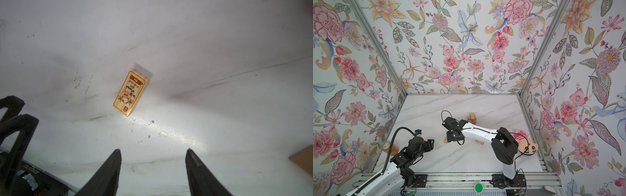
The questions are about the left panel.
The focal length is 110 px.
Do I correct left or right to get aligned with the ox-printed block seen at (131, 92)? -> Left.
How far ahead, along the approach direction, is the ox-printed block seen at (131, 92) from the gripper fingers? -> Roughly 77 millimetres.
